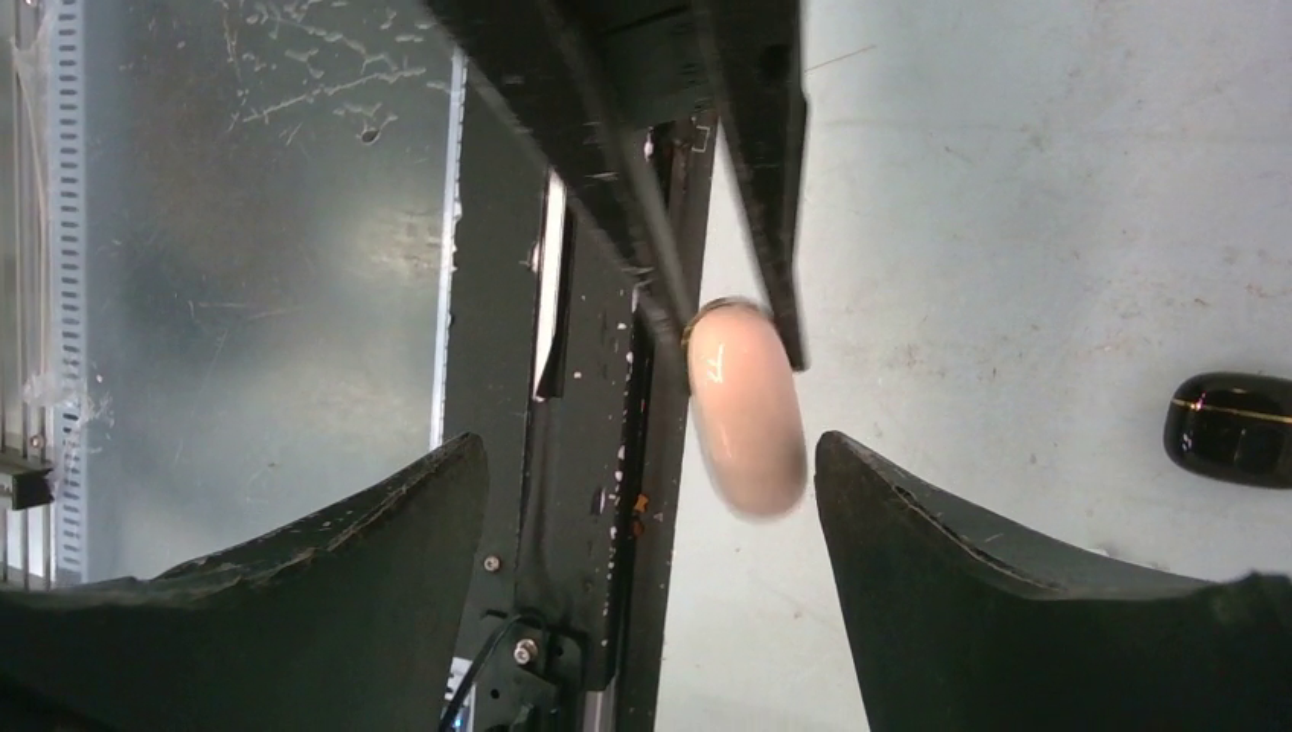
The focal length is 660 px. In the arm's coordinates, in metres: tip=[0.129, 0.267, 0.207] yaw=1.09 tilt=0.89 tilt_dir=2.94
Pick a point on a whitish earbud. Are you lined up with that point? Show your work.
Whitish earbud: at (738, 365)
Where the gripper would land if lowered vertically: (780, 384)
Offset right in the picture ~ 0.020 m, ignoring height (the point only appears left of the landing spot because of the viewpoint)
Offset up in the picture ~ 0.017 m
Picture right, in the arm's axes = (cos(yaw), sin(yaw)) = (cos(1.09), sin(1.09)) = (0.462, 0.887)
Picture up, in the arm's axes = (-sin(yaw), cos(yaw)) = (-0.887, 0.462)
Move = offset right * picture right + offset up * picture up = 0.020 * (0.462, 0.887) + 0.017 * (-0.887, 0.462) = (-0.006, 0.026) m
Target = tip + move = (0.129, 0.267) + (-0.006, 0.026) = (0.123, 0.293) m
Length of the move = sqrt((-0.006)**2 + 0.026**2) = 0.027 m
Lined up (within 0.02 m)? 0.027 >= 0.02, so no
